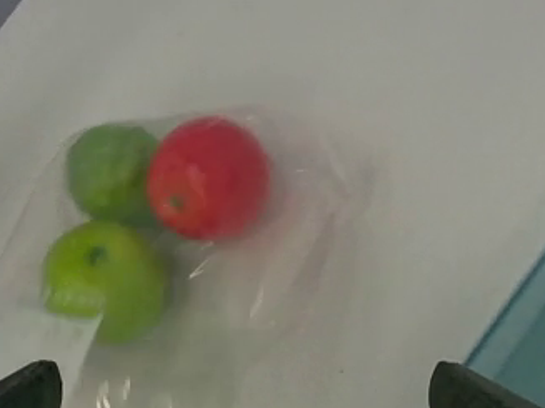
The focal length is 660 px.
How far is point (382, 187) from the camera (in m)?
0.419
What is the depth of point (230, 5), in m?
0.558
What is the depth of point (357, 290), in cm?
39.7
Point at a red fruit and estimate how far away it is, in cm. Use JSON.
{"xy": [207, 174], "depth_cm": 40.1}
